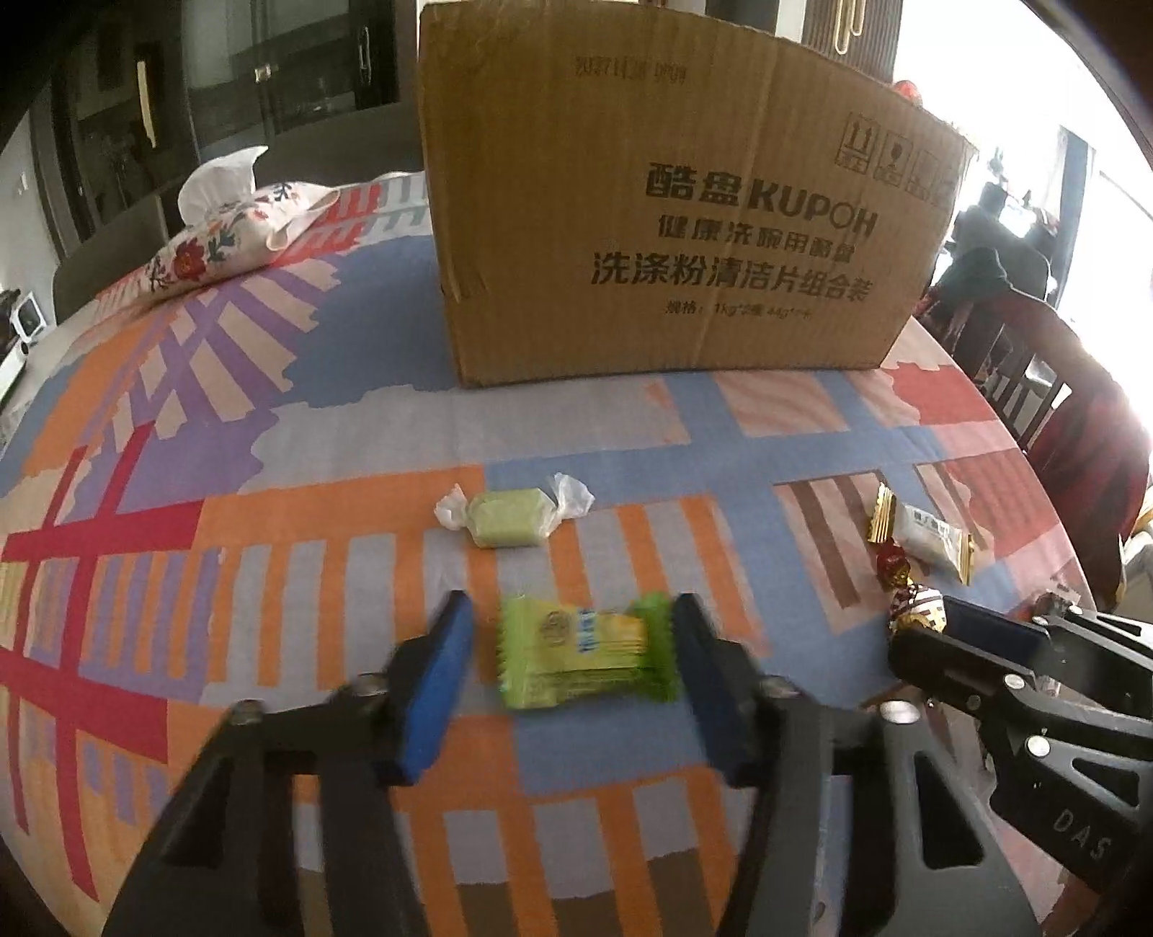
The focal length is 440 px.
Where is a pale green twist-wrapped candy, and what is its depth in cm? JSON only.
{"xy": [498, 518], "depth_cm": 13.4}
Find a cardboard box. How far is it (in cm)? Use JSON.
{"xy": [654, 190], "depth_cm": 11.7}
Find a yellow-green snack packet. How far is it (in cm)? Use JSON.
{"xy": [558, 652], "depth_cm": 10.9}
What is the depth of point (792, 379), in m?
0.196
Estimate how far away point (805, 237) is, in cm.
13.4
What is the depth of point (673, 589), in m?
0.132
